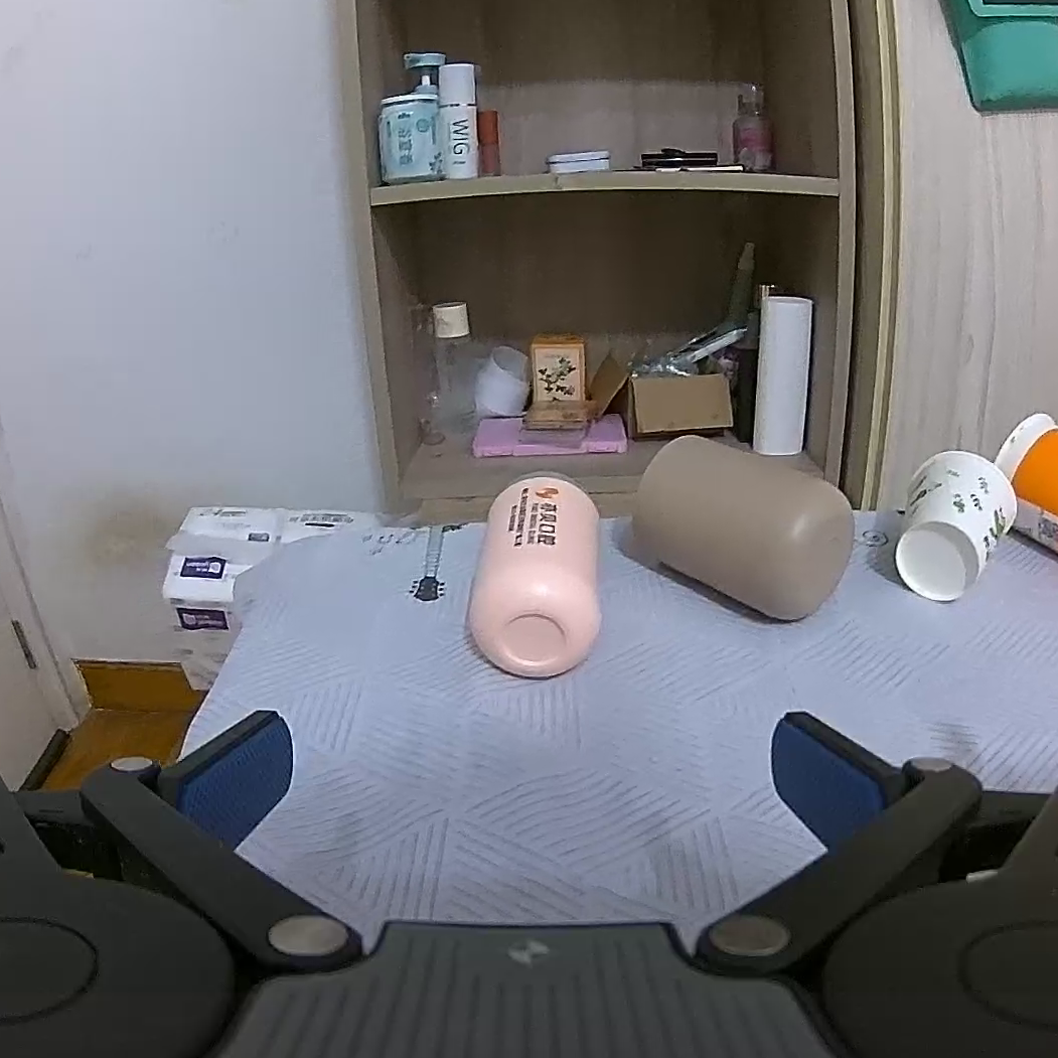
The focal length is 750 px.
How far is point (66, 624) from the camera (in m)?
1.31
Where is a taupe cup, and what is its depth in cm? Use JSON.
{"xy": [747, 539], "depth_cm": 35.9}
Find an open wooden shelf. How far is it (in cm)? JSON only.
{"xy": [606, 184], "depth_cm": 64.7}
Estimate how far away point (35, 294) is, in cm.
101.8
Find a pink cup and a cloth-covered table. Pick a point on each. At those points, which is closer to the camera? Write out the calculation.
Pink cup: at (536, 577), depth ≈ 32.4 cm
Cloth-covered table: at (616, 808), depth ≈ 26.9 cm
Comparison: 26.9 < 32.4
Closer: cloth-covered table
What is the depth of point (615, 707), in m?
0.32
